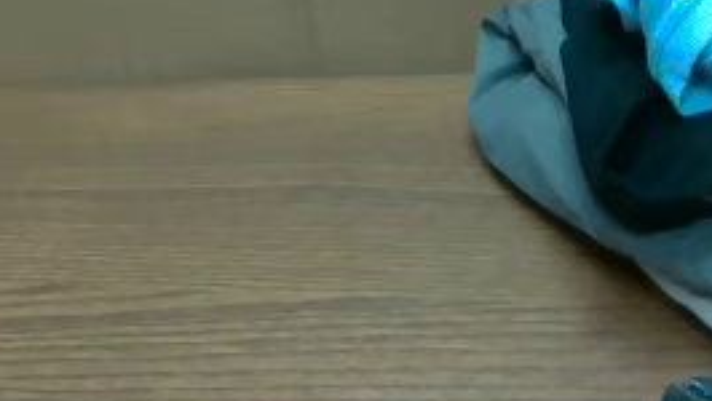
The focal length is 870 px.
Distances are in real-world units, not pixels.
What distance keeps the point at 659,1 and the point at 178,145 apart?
0.323 m

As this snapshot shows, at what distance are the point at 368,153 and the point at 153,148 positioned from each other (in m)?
0.143

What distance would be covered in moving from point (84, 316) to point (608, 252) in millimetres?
255

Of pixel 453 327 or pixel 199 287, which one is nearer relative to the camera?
pixel 453 327

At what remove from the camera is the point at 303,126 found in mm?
579

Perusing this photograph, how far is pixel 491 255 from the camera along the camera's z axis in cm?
44.6

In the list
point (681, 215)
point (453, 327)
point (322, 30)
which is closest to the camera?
point (681, 215)

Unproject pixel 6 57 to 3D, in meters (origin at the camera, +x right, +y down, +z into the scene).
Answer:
(-0.284, -0.115, 0.670)

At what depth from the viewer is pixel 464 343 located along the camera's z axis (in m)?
0.391

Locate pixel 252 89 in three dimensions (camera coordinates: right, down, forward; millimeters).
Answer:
(-77, -83, 637)

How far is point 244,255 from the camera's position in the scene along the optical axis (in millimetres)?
456

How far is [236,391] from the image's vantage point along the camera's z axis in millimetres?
372

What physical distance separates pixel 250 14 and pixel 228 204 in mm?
197

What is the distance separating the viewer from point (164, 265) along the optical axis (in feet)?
1.478

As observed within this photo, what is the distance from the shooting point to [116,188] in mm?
523

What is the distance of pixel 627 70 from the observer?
0.374 metres

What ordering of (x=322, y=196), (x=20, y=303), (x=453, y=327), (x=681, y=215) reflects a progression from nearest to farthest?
(x=681, y=215)
(x=453, y=327)
(x=20, y=303)
(x=322, y=196)

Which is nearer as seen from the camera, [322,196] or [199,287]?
[199,287]

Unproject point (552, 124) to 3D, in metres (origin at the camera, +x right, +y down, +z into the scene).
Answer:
(0.098, -0.040, 0.454)

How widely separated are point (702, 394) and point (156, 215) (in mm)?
428

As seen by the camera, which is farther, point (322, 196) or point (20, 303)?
point (322, 196)

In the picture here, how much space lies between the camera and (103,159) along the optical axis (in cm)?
55.9

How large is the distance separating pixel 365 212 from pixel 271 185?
0.213ft
